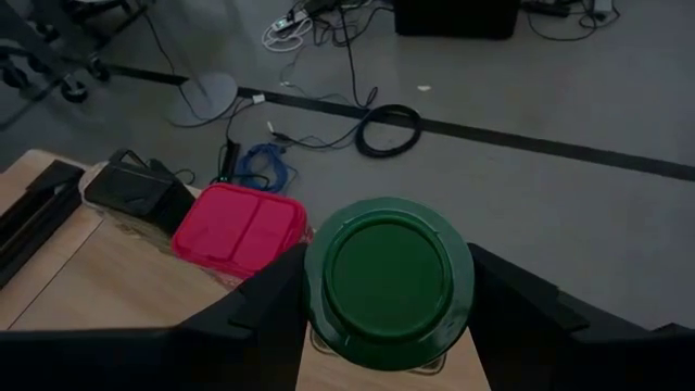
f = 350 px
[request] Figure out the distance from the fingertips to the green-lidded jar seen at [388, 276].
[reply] Approx. 2.5 cm.
